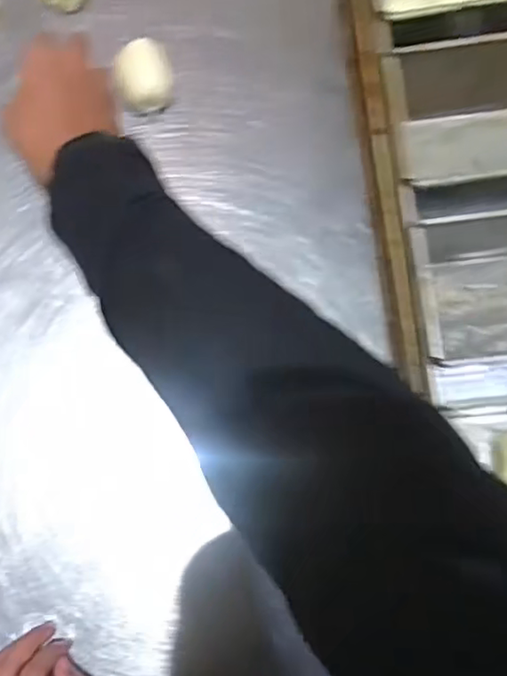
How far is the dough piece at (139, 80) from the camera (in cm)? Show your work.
Opposite edges: (143, 37), (143, 114)
Actual span ≈ 6.4 cm
Span in pixels = 114 − 37 = 77 px
Focal length ≈ 590 px
Distance from the camera = focal length × actual span ÷ span in pixels = 590 × 6.4 ÷ 77 = 49.0 cm
